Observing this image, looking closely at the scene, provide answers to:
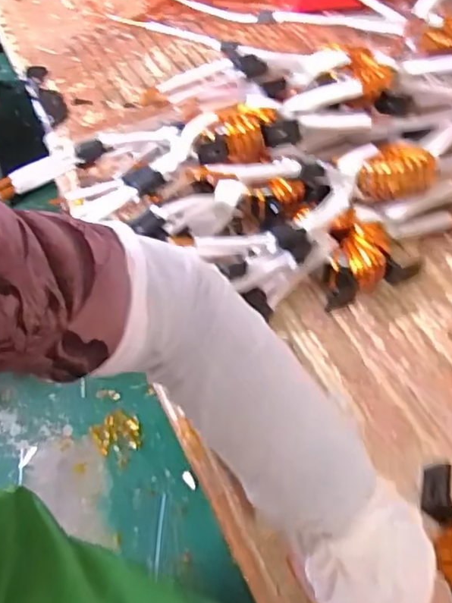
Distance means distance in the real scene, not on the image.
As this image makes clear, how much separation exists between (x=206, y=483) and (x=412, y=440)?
16.2 centimetres

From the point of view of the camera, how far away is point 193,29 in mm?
810

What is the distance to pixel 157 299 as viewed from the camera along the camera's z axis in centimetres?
31.6

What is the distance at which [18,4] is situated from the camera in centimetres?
82.0

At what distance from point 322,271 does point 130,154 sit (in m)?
0.249

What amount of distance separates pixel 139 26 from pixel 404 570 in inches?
29.23

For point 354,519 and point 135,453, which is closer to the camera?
point 354,519

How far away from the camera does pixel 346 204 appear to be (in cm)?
56.1

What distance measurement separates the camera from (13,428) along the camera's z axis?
3.979ft

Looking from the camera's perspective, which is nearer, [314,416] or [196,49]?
[314,416]

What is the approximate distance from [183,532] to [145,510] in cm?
7.7

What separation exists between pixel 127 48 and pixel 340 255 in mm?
453

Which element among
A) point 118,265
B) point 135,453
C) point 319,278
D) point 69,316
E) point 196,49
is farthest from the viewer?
point 135,453

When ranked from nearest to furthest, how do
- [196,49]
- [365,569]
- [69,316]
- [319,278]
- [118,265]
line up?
[69,316] < [118,265] < [365,569] < [319,278] < [196,49]

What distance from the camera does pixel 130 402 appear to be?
1246mm

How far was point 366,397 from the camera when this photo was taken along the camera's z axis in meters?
0.520

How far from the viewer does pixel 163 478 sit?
3.902ft

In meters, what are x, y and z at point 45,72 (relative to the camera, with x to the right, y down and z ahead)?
(-0.236, -0.297, 0.723)

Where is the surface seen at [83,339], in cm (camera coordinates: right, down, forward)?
(-6.6, 1.7, 28.1)

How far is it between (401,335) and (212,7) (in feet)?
1.798

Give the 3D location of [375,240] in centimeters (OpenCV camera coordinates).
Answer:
(13.5, -5.8, 55.7)

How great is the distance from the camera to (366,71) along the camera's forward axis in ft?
2.111
